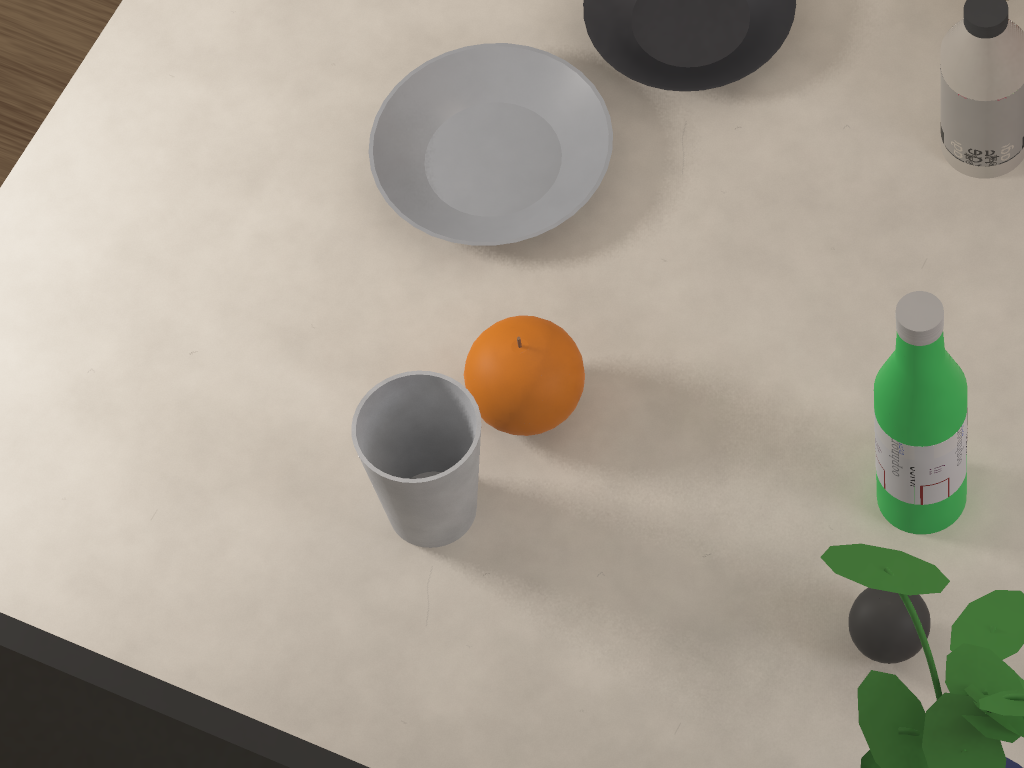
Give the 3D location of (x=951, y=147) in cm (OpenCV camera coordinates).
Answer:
(30.5, -16.4, 312.8)

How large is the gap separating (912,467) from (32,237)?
670 mm

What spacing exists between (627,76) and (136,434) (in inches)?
17.04

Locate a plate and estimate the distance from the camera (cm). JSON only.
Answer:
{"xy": [490, 144], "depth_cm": 318.5}

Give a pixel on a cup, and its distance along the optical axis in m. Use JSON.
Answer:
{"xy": [421, 454], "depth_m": 3.034}

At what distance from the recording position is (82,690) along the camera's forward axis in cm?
276.7

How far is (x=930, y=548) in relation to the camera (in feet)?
9.814

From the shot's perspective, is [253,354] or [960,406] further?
[253,354]

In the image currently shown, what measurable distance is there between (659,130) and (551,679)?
1.446 feet

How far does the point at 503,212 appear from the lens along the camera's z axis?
3154 millimetres

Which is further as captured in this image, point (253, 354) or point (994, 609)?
point (253, 354)

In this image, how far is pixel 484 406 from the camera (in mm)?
3021

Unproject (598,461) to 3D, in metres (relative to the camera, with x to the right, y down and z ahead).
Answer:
(0.058, 0.052, 3.047)

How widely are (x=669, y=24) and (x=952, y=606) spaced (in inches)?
20.14

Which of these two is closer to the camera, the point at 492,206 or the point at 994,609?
the point at 994,609

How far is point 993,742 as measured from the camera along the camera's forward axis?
8.490 ft

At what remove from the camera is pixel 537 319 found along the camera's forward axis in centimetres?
303.3

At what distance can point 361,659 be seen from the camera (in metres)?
2.983

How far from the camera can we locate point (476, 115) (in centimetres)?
319.9
